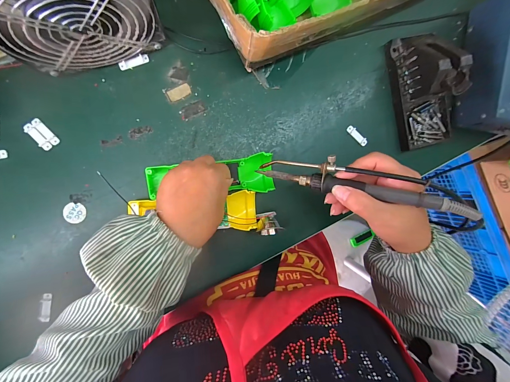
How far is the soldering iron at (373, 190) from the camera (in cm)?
24.2
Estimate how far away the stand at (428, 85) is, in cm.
33.7
